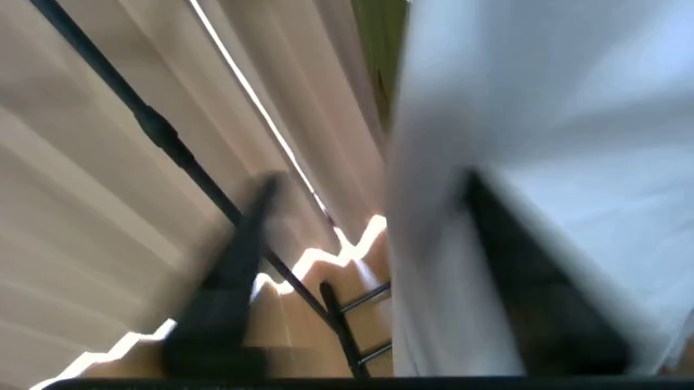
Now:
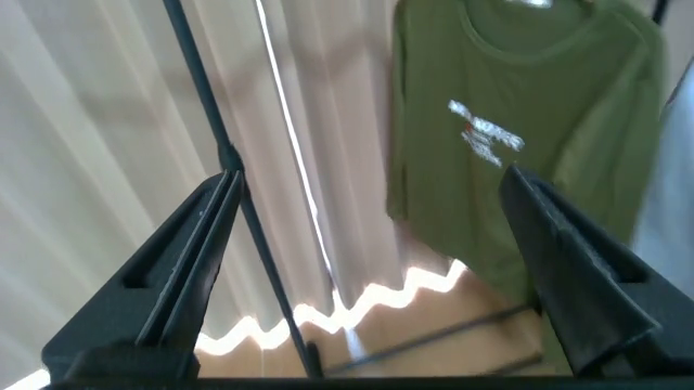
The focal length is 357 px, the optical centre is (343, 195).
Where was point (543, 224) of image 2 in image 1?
on the gripper
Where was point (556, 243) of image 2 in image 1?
on the gripper
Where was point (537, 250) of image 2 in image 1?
on the gripper
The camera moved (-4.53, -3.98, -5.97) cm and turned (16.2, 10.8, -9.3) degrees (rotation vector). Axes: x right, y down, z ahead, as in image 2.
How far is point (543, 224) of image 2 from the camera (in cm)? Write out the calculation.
Same point in image 1: it moves with the camera, so can't triangulate
Depth ≈ 11.4 cm
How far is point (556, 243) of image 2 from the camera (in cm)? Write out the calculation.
Same point in image 1: it moves with the camera, so can't triangulate
Depth ≈ 10.7 cm
